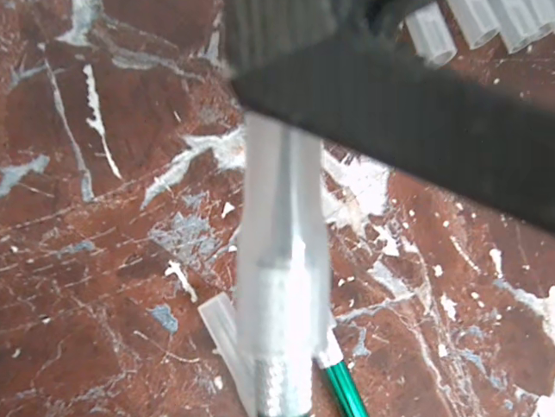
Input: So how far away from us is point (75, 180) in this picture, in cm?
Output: 16.4cm, roughly.
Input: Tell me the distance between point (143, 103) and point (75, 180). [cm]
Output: I'd say 3.1cm.
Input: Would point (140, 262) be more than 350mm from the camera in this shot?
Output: no
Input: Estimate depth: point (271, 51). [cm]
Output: Point (271, 51) sits about 6.3cm away.
